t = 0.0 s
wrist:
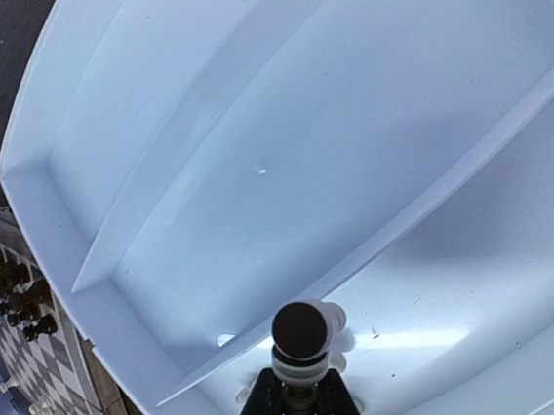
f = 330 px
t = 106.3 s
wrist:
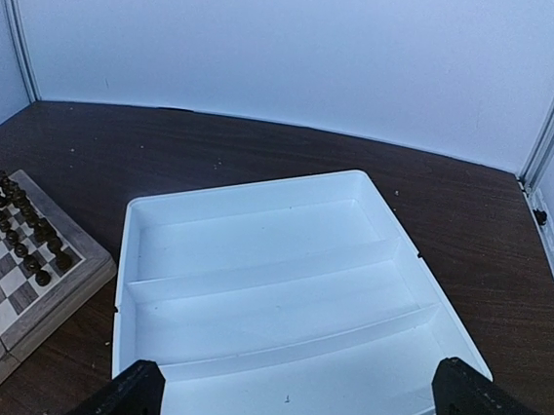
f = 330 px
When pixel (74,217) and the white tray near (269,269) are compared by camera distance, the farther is pixel (74,217).
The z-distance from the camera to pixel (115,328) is 222 mm.
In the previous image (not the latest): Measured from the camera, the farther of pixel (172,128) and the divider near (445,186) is pixel (172,128).
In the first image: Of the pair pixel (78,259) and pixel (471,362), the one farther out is pixel (78,259).
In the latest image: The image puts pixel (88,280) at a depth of 278 mm.
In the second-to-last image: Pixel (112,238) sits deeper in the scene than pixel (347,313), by 32 mm.
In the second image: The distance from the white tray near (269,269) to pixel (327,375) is 110 mm.
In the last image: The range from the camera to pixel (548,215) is 421 mm.
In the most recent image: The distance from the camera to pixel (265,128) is 537 mm.
